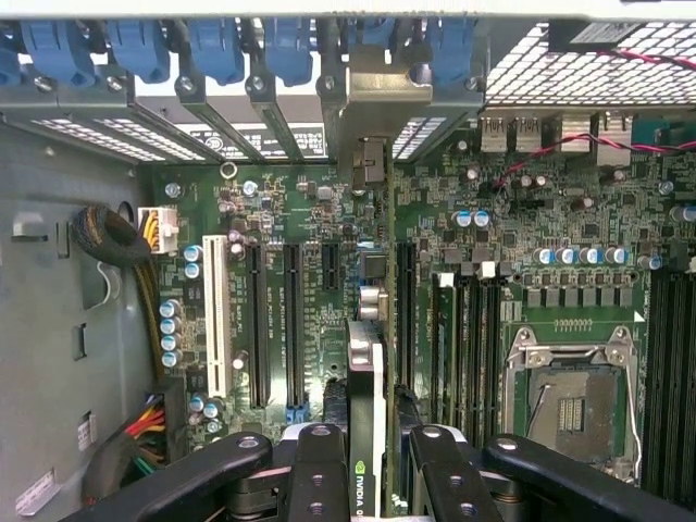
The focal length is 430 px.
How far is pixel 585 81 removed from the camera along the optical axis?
0.164 metres

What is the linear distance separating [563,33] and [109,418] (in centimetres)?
22.7

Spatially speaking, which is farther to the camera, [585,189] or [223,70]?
[585,189]

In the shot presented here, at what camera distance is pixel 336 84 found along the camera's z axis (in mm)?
123

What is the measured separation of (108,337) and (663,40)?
0.235 m

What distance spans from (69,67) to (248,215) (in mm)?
126

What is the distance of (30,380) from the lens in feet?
0.490

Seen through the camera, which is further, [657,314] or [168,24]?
[657,314]

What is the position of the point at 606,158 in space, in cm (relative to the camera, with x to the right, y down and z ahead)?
(12.5, -5.2, 20.4)

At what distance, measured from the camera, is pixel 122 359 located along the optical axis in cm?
21.0

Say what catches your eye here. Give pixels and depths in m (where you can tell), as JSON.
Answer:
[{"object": "gpu", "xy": [367, 371]}, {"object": "motherboard", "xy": [457, 208], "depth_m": 0.234}, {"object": "blue clips", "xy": [219, 49], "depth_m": 0.108}]

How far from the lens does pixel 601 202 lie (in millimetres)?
236

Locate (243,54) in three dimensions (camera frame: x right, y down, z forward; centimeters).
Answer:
(-2.8, -5.8, 11.6)

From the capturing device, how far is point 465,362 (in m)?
0.239

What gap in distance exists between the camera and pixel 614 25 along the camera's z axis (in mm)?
91

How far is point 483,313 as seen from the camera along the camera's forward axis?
9.35 inches

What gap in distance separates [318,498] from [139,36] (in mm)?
114

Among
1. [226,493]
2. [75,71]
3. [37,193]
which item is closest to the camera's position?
[226,493]
